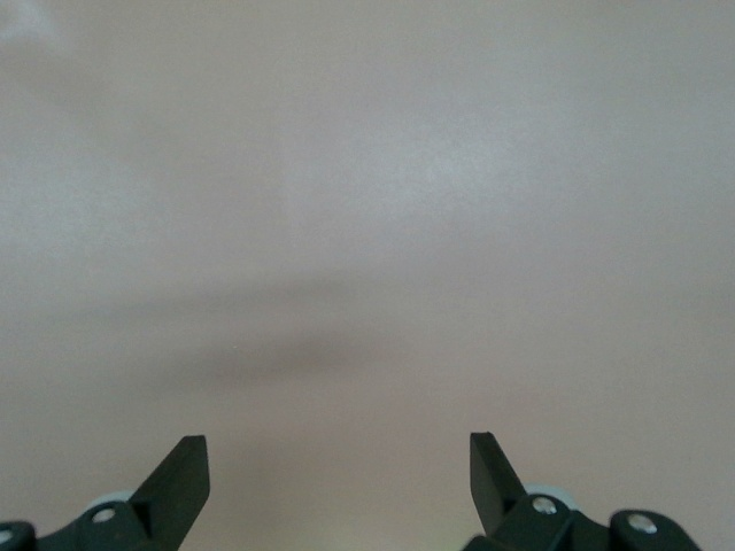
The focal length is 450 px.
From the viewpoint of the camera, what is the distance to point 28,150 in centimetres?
60.4

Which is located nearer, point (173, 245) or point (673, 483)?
point (173, 245)

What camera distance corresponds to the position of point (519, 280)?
24.76 inches

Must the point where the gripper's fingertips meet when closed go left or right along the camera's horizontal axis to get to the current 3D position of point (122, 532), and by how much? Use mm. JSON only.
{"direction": "left", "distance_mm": 45}

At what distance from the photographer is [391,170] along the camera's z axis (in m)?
0.61

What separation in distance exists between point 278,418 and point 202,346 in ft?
0.50

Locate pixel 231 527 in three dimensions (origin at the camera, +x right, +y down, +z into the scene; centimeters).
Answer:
(-21.4, 38.5, 67.8)

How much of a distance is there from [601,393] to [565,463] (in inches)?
4.70

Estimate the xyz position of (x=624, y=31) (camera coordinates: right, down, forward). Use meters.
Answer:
(0.337, -0.327, 0.585)

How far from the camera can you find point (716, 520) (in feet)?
2.22

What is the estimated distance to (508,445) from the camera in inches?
26.00

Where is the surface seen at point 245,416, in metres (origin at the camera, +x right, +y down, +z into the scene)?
(-0.185, 0.205, 0.655)

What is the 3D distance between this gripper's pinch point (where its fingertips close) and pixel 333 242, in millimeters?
472

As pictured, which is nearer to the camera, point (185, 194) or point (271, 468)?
point (185, 194)

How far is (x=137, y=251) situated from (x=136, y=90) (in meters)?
0.22

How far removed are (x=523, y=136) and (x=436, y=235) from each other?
17.8 centimetres

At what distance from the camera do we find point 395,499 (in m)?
0.67

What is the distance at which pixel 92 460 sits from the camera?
664mm

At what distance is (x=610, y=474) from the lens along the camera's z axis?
666 millimetres

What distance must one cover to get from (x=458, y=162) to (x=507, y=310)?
219 mm

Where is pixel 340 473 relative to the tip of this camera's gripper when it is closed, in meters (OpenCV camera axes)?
(-0.034, 0.236, 0.503)

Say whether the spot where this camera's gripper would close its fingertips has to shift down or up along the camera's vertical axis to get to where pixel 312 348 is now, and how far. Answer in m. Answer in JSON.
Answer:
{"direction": "down", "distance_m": 0.043}

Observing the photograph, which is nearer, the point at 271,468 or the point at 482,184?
the point at 482,184

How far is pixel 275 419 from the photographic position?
2.150 feet

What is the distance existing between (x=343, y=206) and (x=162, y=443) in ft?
1.46
